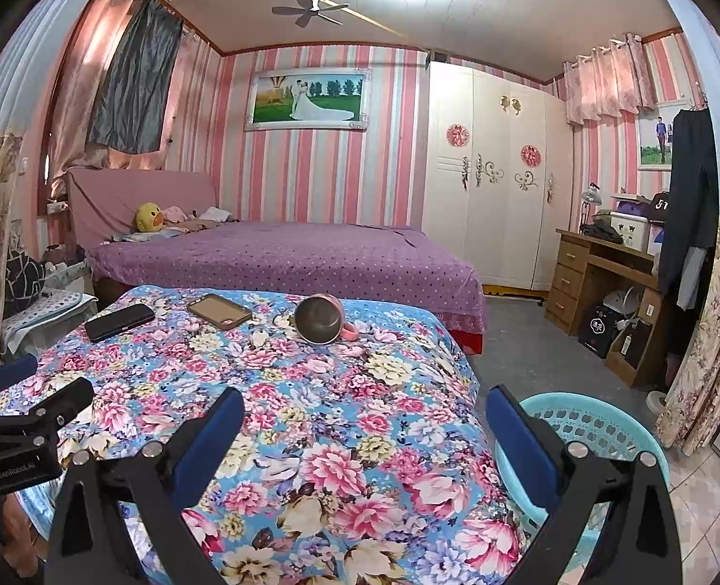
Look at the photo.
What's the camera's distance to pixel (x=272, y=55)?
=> 97.0 inches
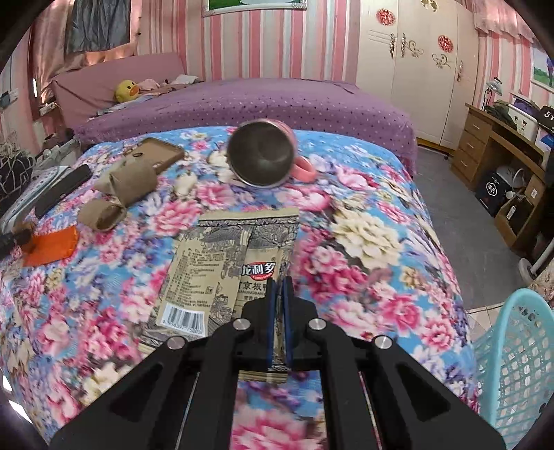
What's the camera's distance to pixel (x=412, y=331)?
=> 4.5 inches
